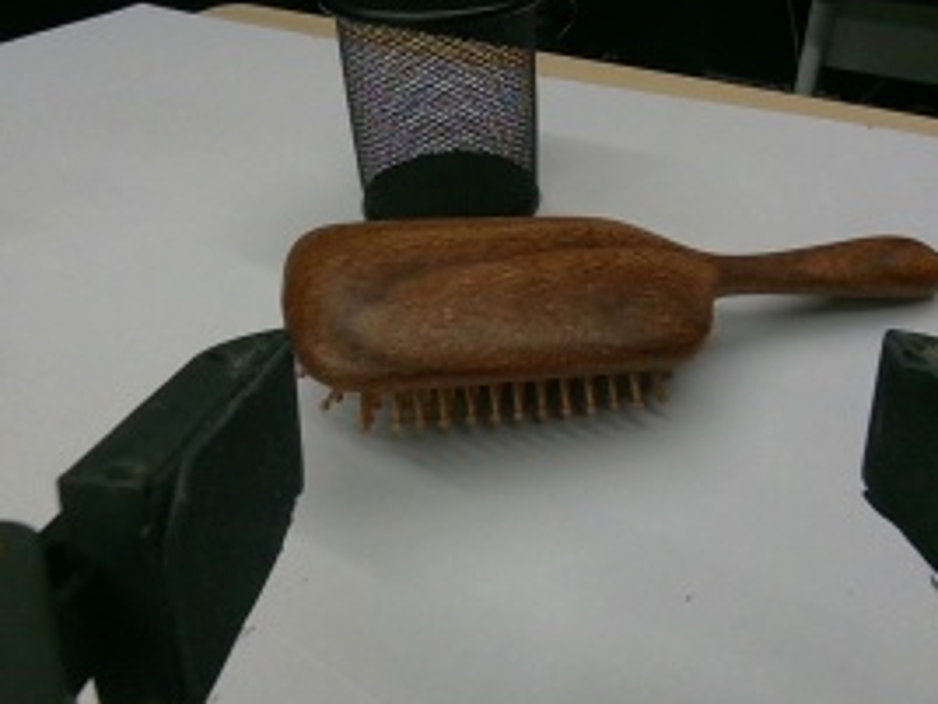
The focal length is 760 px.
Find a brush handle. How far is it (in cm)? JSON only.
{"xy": [887, 264], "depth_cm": 27.6}
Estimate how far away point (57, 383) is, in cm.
26.7
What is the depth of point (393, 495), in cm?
22.4
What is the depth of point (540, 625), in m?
0.19
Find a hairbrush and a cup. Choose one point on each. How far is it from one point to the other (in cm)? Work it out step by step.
Hairbrush: pixel (474, 316), depth: about 21.5 cm
Cup: pixel (439, 15), depth: about 27.4 cm
Offset in the image plane: about 11.0 cm
Depth offset = 27.4 - 21.5 = 5.9 cm
Distance = sqrt(offset in the image plane^2 + depth offset^2) = sqrt(11.0^2 + 5.9^2) = 12.5 cm
